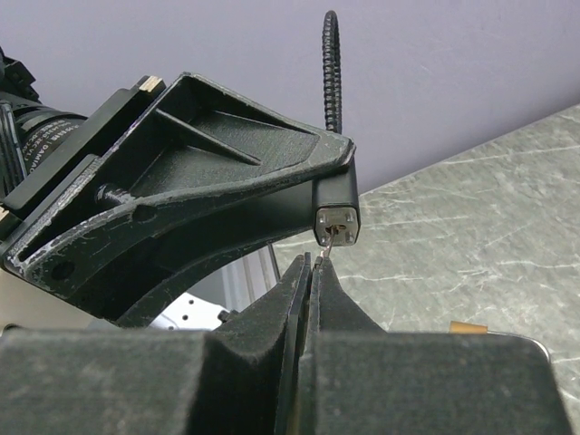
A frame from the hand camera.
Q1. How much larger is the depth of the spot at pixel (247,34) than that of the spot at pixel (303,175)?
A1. Just about 14.1 inches.

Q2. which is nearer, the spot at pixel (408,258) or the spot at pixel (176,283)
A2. It looks like the spot at pixel (176,283) is nearer.

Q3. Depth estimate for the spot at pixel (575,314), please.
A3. Estimated at 17.8 inches.

